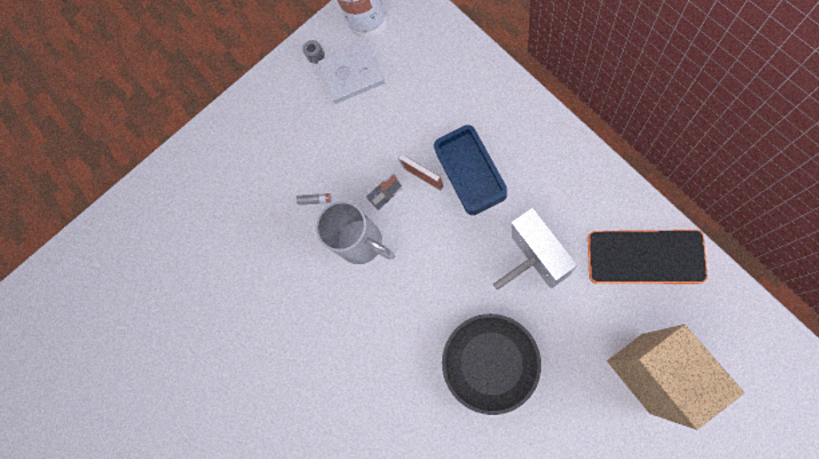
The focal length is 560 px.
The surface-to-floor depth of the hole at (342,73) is 0.4 centimetres.
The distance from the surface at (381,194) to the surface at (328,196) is 9.0 centimetres.
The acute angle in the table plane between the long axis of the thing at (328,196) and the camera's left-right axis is 1°.
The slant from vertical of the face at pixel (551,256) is 89°.
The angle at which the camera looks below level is 73°.
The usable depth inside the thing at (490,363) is 2.7 centimetres.
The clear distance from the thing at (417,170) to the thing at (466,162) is 1.1 centimetres.
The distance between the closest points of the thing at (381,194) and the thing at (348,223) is 2.0 centimetres.
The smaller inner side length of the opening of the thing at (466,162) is 5.1 centimetres.
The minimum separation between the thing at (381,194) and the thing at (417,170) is 2.0 centimetres.
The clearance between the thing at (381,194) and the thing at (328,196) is 5.4 centimetres.
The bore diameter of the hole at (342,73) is 2.4 centimetres.
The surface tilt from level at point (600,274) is 1°.
